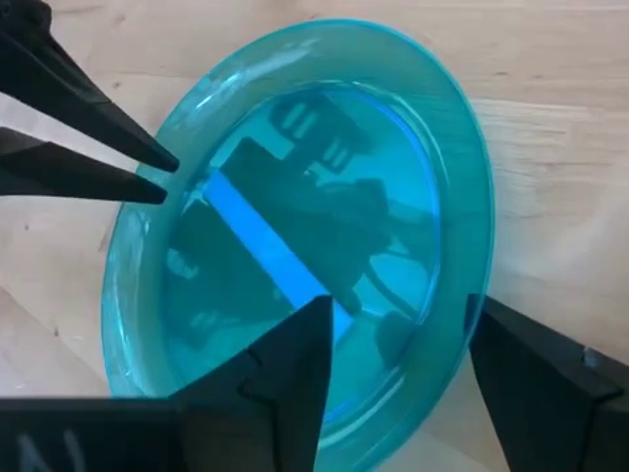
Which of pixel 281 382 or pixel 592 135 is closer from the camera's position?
pixel 281 382

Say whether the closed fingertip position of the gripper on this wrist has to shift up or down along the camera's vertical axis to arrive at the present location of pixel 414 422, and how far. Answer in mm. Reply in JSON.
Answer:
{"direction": "down", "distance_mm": 31}

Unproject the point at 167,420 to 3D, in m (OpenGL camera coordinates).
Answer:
(-0.012, -0.015, -0.036)

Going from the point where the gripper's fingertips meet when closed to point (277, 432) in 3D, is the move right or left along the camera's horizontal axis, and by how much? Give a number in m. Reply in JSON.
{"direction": "left", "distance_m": 0.027}

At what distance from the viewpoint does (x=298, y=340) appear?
0.079 meters

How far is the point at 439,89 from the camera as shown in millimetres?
129

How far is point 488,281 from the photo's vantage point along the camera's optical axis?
0.360 feet

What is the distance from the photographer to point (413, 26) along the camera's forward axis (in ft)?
0.490

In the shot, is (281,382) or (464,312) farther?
(464,312)

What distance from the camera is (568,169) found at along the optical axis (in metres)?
0.106

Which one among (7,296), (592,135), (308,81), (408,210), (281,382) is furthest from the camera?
(7,296)

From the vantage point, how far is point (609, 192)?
0.099 m

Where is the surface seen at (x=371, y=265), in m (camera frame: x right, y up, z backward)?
(0.018, -0.009, -0.131)

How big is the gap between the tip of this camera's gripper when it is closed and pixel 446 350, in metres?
0.018

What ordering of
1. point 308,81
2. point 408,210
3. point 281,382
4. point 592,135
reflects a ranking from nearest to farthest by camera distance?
point 281,382
point 592,135
point 408,210
point 308,81

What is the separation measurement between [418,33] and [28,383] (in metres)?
0.250

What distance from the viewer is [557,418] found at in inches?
2.47

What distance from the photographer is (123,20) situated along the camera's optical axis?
290 mm

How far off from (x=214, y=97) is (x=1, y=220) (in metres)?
0.217

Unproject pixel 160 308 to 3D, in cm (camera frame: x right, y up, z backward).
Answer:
(-6.3, -3.0, -18.3)

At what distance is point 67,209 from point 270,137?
6.14 inches

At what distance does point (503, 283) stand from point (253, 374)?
0.074m

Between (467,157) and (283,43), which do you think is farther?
(283,43)

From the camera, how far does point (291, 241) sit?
152 mm

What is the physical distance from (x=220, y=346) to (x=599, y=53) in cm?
15.3

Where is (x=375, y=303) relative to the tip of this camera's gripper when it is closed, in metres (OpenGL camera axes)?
(-0.003, -0.001, -0.020)

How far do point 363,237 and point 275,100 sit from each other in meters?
0.073
